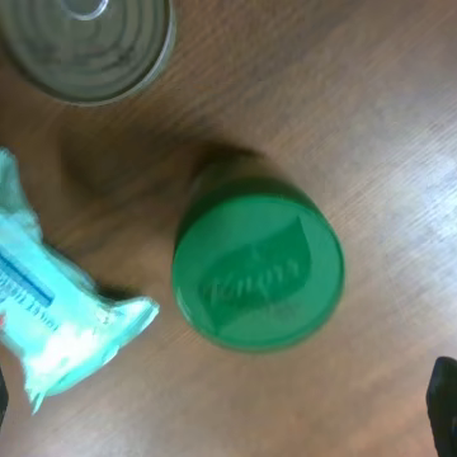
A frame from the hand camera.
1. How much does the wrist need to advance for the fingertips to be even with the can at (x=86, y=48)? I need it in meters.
0.118 m.
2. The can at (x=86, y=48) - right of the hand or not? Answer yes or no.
No.
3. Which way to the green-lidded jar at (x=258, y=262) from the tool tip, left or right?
Right.
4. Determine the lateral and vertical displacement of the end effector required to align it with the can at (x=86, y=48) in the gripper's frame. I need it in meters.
0.057 m to the left, 0.068 m up.
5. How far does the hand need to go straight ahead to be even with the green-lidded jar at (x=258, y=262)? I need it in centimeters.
6.2 cm.
